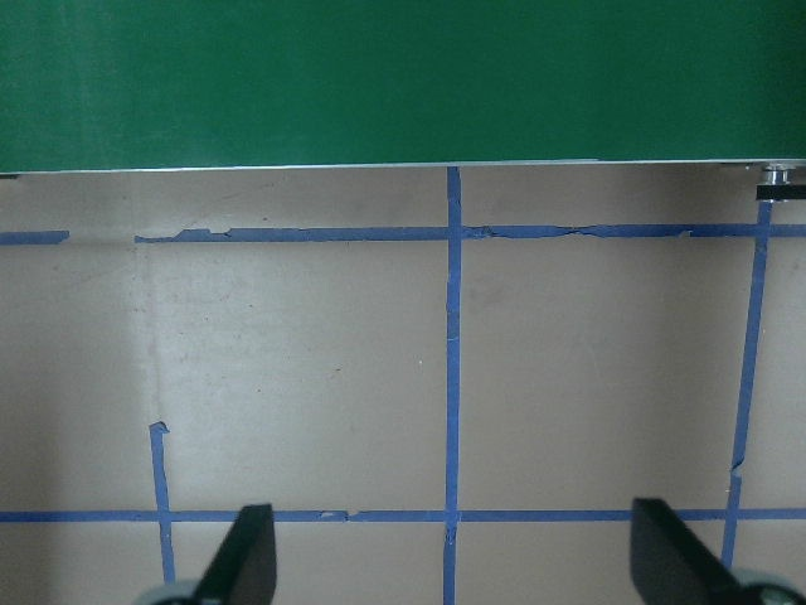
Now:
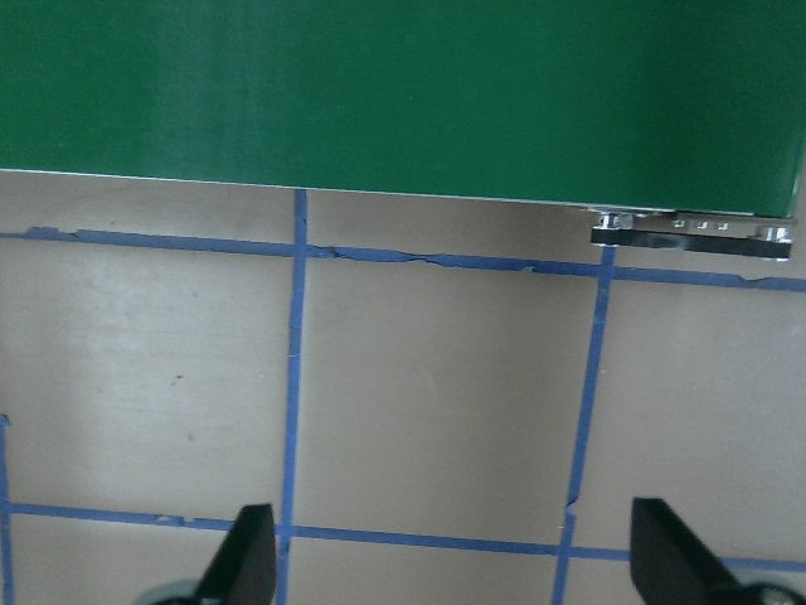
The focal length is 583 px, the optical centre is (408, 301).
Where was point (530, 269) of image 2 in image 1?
[688, 233]
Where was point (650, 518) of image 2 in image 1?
on the gripper
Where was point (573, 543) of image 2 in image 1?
[741, 506]
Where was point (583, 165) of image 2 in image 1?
[768, 118]
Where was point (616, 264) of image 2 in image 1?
[773, 221]
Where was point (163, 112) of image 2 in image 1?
[344, 99]
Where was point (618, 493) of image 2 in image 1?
[786, 452]
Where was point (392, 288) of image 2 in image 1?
[549, 262]
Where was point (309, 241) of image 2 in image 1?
[463, 222]
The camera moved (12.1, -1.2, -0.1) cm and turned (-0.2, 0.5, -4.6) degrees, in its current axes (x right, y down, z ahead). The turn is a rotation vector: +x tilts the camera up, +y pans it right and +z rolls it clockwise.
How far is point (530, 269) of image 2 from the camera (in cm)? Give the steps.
In image 1: (688, 233)
Lens distortion: small
Without the rotation = (688, 233) rotated by (0.2, -0.5, 4.6) degrees = (686, 254)
Parallax in x = 686 − 530 = 156 px
Pixels from centre = 686 − 408 = 278 px
Depth = (focal length × move right − pixels from centre × move ahead) / parallax = (583 × 12.1 − 278 × (-0.1)) / 156 = (7054.3 − (-27.8)) / 156 = 7082.1 / 156 = 45.4 cm
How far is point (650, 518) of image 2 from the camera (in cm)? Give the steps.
In image 1: it moves with the camera, so can't triangulate
Depth ≈ 13.4 cm
